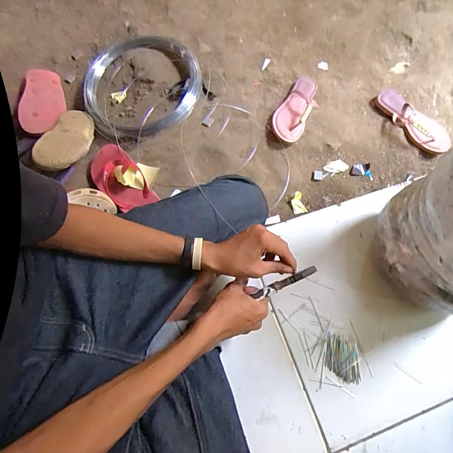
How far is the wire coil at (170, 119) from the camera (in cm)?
88.7
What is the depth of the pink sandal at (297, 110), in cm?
83.8
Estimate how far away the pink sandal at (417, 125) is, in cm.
82.5
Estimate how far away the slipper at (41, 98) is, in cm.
89.2
